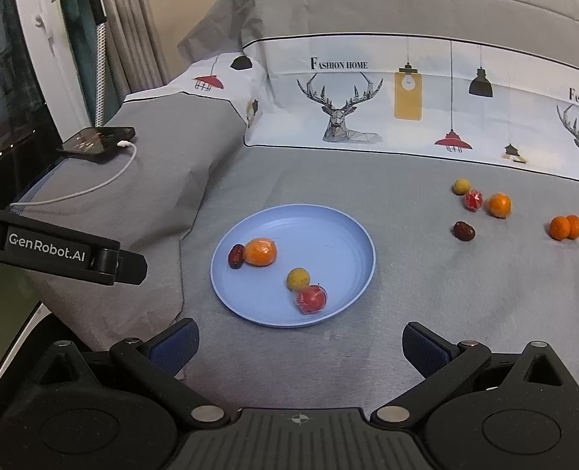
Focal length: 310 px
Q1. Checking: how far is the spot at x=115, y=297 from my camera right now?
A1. 30.9 cm

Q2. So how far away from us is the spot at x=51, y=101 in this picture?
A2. 81.1 cm

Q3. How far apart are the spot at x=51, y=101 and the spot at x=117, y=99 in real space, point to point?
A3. 31.2 cm

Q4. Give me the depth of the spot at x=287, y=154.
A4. 61.1 cm

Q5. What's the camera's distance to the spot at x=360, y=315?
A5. 32.6 cm

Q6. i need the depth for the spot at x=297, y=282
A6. 35.0 cm

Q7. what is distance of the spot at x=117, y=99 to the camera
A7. 83.1 cm

